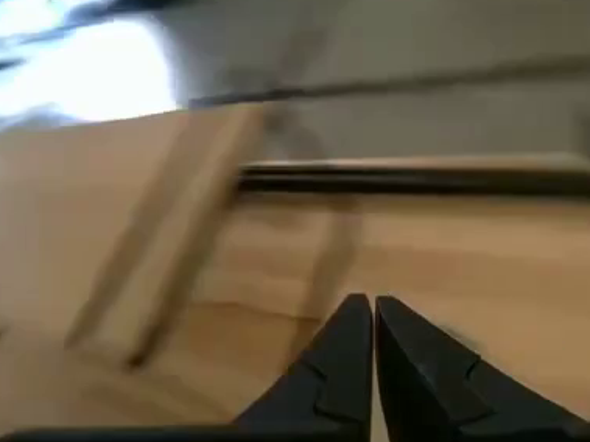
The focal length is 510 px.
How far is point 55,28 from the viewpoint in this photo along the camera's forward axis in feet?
10.05

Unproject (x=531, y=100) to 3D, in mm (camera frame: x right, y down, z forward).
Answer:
(705, -360, 1453)

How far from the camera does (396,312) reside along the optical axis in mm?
93

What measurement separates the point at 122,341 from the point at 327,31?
204.6 centimetres

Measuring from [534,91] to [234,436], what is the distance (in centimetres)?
166.0

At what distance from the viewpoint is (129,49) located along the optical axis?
8.929 feet

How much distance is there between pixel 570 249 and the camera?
1.142 ft

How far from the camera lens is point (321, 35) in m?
2.15

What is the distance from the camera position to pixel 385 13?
2.04m

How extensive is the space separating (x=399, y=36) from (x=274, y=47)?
58.7cm

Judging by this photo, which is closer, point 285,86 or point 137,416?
point 137,416

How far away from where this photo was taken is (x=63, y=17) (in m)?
3.12

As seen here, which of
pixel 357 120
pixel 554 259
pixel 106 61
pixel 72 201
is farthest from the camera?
pixel 106 61

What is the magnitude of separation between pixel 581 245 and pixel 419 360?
33.3 centimetres

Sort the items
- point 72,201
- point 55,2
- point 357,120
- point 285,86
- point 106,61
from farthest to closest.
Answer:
point 55,2 → point 106,61 → point 285,86 → point 357,120 → point 72,201

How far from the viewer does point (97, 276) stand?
0.34 metres

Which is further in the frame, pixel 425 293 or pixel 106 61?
pixel 106 61

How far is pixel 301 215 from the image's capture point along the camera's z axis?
1.621 ft

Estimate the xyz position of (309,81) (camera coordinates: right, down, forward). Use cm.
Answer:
(5.9, -54.1, 198.2)

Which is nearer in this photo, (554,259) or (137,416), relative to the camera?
(554,259)

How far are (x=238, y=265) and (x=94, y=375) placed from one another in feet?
0.57

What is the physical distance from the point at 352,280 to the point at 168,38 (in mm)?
2637

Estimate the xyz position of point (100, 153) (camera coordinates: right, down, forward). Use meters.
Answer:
(-0.160, -0.056, 0.435)
